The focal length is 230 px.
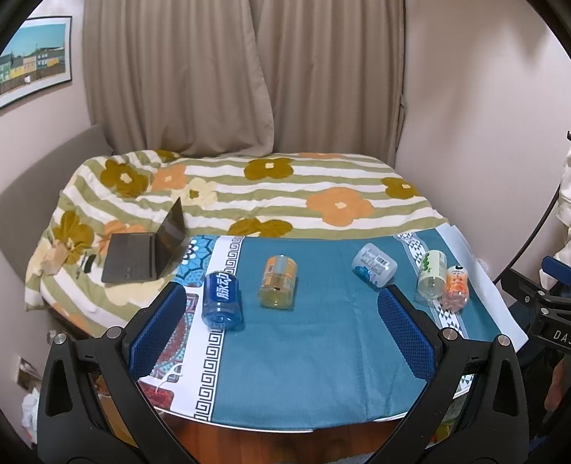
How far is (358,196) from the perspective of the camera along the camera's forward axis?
1026 millimetres

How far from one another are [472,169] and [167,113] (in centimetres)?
182.7

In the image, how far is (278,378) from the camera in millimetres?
296

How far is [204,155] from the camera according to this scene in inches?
57.41

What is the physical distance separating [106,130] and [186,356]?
1691 millimetres

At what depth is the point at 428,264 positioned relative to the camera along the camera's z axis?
39.7cm

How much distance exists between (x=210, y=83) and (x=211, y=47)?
24.2 cm

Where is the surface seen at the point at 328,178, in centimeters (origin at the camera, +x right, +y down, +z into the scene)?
(22.1, -27.3, 113.3)

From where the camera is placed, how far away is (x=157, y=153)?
1.327 meters

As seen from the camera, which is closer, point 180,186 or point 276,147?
point 180,186

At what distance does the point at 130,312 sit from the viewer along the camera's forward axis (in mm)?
559

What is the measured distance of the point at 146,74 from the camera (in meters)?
0.984

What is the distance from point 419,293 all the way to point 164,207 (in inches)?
40.55

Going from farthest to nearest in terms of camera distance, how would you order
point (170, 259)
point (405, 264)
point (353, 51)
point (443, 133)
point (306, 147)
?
point (306, 147), point (353, 51), point (443, 133), point (170, 259), point (405, 264)

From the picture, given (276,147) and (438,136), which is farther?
(276,147)

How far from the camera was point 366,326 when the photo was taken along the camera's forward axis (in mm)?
361

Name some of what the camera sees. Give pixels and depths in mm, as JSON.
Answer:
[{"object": "blue cup", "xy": [221, 301], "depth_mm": 337}, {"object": "blue cloth", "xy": [314, 362], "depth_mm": 316}]

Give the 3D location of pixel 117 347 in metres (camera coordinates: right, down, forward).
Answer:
(-0.059, 0.042, 0.056)
